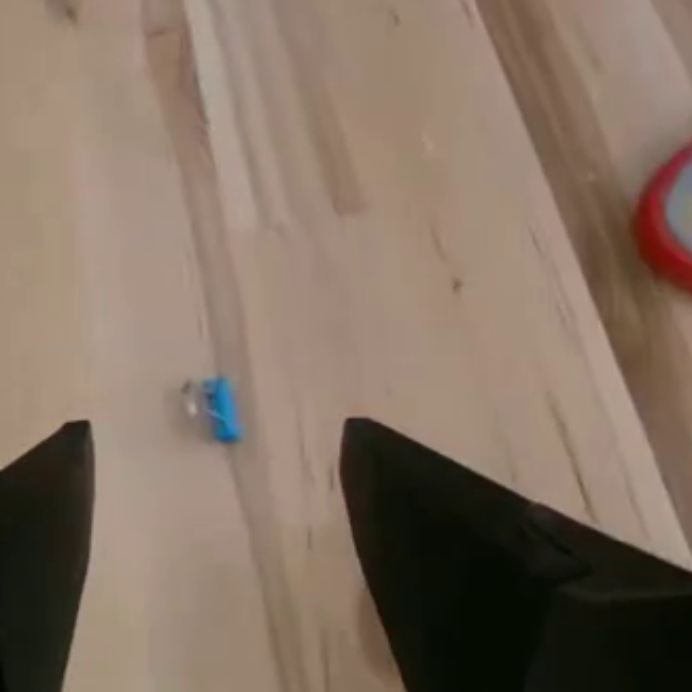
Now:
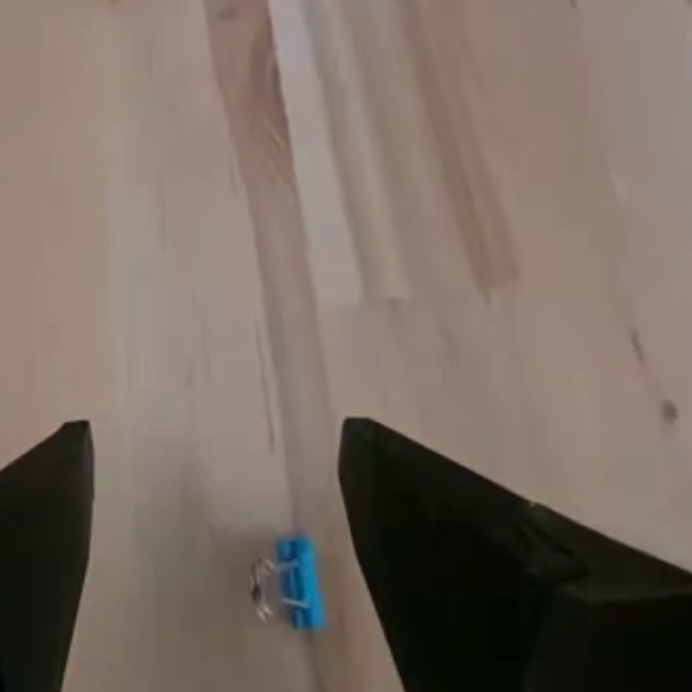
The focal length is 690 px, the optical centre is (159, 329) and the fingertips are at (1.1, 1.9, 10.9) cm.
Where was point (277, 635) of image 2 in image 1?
[204, 451]
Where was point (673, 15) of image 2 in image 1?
[461, 32]
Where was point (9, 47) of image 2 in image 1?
out of view
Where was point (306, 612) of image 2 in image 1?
[224, 424]
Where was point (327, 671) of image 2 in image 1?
[242, 470]
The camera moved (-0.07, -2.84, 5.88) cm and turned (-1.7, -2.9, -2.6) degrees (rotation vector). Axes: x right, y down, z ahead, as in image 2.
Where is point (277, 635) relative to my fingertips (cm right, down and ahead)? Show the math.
In image 1: (204, 451)
Lens distortion: small
With the camera's turn undone = (204, 451) rotated by (1.7, 2.9, 2.6) degrees = (234, 433)
Disparity in y = 433 - 635 = -202 px
Pixels from centre = 433 - 329 = 104 px
Depth = (focal length * move down - pixels from centre * move ahead) / disparity = (690 * (-2.84) - 104 * 5.88) / (-202) = (-1959.6 - 611.52) / (-202) = -2571.12 / (-202) = 12.7 cm
Right of the camera = (x - centre x) * depth / focal length = (277 - 159) * 12.7 / 690 = 2.2 cm
Down from the camera = (y - centre y) * depth / focal length = (635 - 329) * 12.7 / 690 = 5.6 cm
Offset = (right, down, depth) - fingertips = (2.2, 5.6, 12.7) - (1.1, 1.9, 10.9) = (1.1, 3.7, 1.8) cm
Would closing now pinch that exact spot? no
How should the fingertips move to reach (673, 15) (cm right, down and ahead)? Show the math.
In image 1: (461, 32)
Lens distortion: small
With the camera's turn undone = (461, 32) rotated by (1.7, 2.9, 2.6) degrees = (522, 15)
Disparity in x = 522 - 673 = -151 px
Pixels from centre = 522 - 159 = 363 px
Depth = (focal length * move right - pixels from centre * move ahead) / disparity = (690 * (-0.07) - 363 * 5.88) / (-151) = (-48.3 - 2134.44) / (-151) = -2182.74 / (-151) = 14.5 cm
Right of the camera: about 11.0 cm
Down from the camera: about -6.6 cm
Offset = (right, down, depth) - fingertips = (11.0, -6.6, 14.5) - (1.1, 1.9, 10.9) = (9.9, -8.5, 3.6) cm
Would closing now pinch that exact spot? no
